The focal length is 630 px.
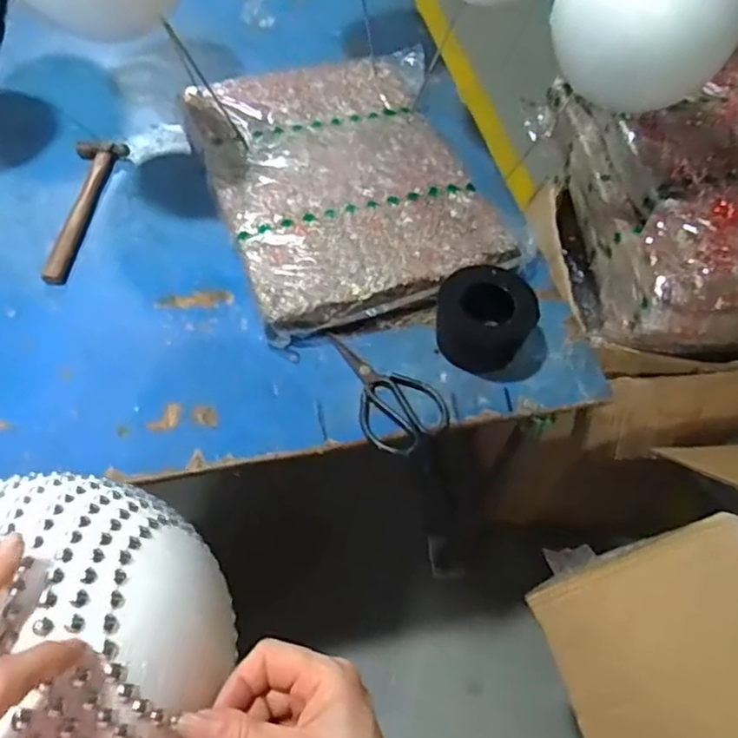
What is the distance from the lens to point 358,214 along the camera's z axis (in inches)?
34.01

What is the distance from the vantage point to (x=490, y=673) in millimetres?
1316

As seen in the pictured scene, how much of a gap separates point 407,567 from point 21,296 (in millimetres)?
917

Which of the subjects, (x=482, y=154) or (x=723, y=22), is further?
(x=482, y=154)

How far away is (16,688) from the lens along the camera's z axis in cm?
22.3

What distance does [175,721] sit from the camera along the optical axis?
283 millimetres

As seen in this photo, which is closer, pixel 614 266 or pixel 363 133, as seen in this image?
pixel 614 266

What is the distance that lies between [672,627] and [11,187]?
109.4 centimetres

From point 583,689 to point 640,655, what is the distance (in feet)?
0.403

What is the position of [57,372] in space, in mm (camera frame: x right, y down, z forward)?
(-373, 5, 758)

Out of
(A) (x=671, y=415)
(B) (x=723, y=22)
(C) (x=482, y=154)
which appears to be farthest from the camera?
(C) (x=482, y=154)

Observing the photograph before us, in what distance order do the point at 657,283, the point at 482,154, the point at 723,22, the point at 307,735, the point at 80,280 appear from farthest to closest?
the point at 482,154 → the point at 80,280 → the point at 657,283 → the point at 723,22 → the point at 307,735

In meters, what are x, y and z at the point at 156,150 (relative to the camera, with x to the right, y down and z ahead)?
(-0.340, -0.350, 1.012)

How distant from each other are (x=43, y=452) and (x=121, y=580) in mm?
471

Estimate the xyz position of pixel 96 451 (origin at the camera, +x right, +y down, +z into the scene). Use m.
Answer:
(-0.299, 0.090, 0.695)

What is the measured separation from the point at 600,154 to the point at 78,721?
37.80 inches

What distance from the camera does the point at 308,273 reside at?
31.12 inches

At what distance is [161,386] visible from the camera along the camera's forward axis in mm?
748

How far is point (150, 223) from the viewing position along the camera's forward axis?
90.1cm

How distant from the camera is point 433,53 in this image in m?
1.167

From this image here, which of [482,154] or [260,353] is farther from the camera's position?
[482,154]

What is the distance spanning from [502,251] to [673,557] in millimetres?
435

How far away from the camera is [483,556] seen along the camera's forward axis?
131.3 centimetres
